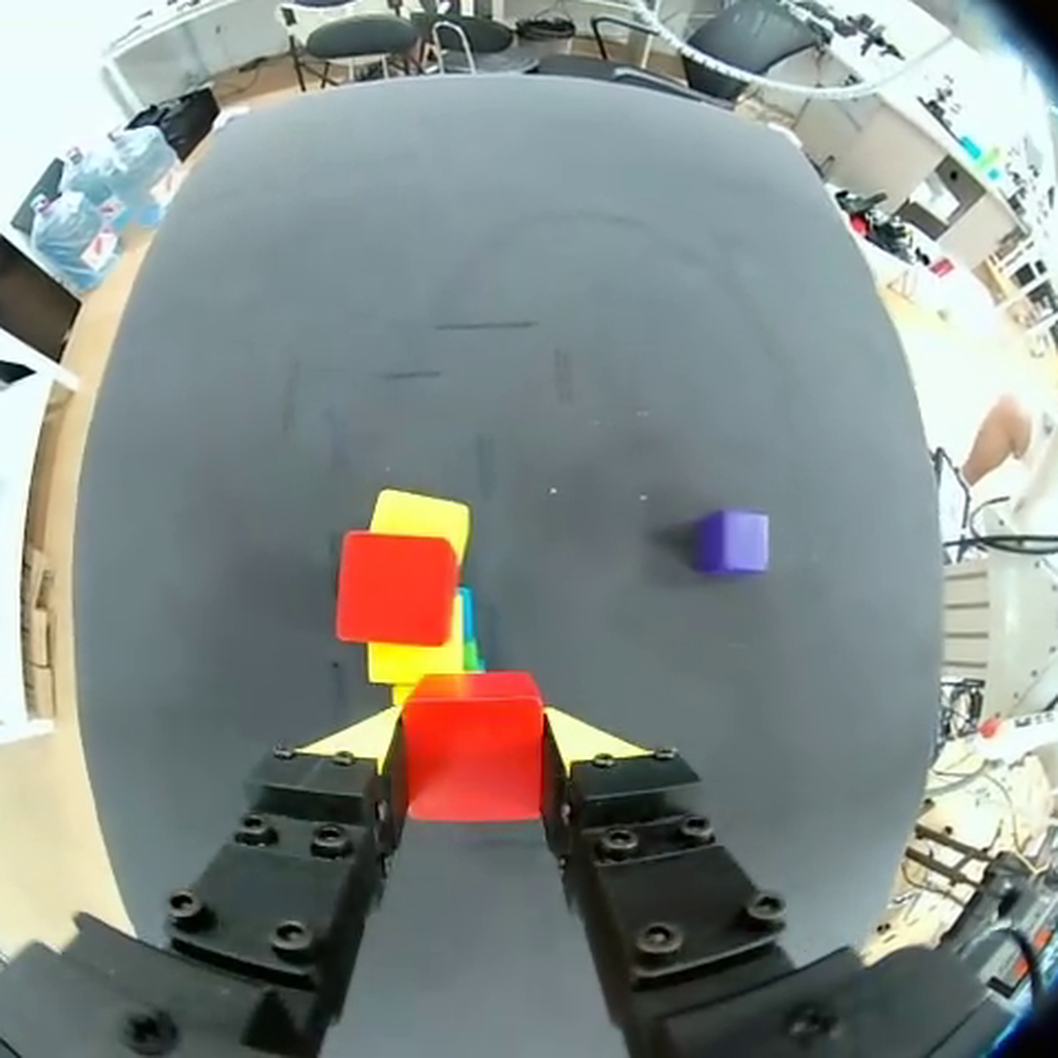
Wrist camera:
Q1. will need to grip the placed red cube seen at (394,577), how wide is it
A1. 3.2 cm.

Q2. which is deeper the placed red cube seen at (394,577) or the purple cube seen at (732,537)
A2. The purple cube.

